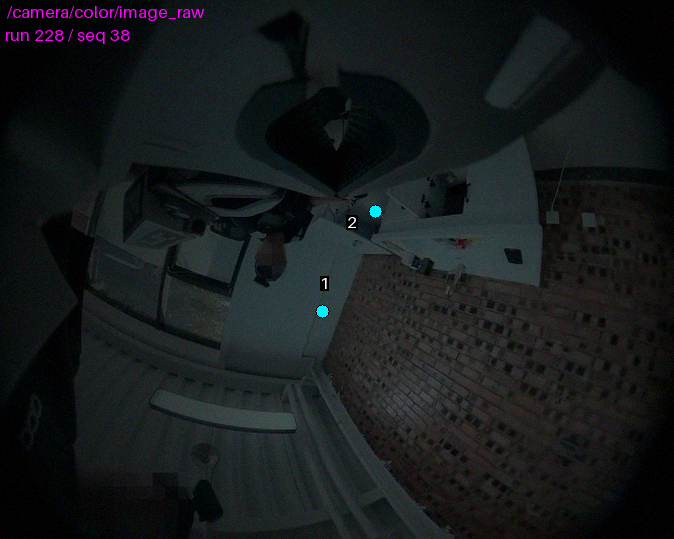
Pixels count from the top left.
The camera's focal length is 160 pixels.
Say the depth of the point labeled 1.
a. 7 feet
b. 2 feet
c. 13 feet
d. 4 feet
a. 7 feet
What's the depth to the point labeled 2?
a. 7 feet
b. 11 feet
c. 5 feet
c. 5 feet
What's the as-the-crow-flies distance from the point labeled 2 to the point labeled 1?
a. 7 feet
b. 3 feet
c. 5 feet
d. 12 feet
c. 5 feet
